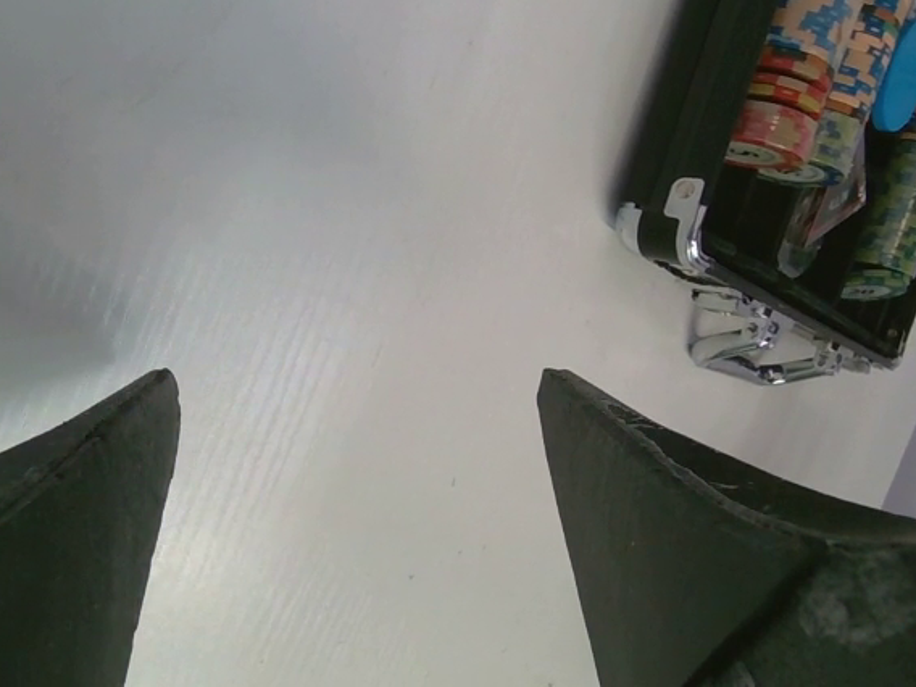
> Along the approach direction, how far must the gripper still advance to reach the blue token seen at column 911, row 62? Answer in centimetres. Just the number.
21.2
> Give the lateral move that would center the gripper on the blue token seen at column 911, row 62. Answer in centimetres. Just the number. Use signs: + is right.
26.1
